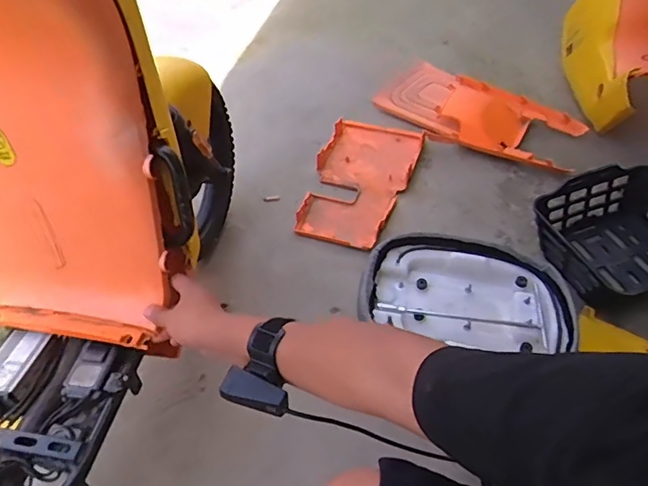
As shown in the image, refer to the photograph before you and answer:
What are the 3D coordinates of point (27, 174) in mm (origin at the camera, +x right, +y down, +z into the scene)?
(-345, -80, 589)

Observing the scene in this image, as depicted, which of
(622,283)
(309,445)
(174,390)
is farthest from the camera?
(622,283)

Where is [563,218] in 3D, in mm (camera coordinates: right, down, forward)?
(518, -53, 1095)

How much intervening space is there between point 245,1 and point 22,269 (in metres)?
1.56

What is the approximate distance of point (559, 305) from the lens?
2.972 feet

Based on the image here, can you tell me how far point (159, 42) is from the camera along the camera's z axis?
184.0 cm

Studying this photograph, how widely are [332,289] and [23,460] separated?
22.83 inches

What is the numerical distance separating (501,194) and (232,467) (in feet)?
2.79

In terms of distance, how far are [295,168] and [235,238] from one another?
0.24m

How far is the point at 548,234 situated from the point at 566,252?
4.9 centimetres

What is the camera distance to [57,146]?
55.4 cm

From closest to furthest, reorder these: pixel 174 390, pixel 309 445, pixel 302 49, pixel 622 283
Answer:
1. pixel 309 445
2. pixel 174 390
3. pixel 622 283
4. pixel 302 49

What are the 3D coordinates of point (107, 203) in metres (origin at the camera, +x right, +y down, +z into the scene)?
(-0.252, -0.046, 0.590)

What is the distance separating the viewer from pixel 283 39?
5.169 feet

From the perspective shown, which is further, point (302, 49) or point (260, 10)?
point (260, 10)

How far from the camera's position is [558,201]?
1086 mm

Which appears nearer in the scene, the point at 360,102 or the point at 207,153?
the point at 207,153

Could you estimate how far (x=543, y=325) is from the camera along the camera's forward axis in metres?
0.86

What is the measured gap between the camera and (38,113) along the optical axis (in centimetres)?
53.3

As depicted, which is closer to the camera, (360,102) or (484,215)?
(484,215)

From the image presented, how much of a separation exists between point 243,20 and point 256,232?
1119 millimetres

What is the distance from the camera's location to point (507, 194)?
1.22 m

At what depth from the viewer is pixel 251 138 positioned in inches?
47.57
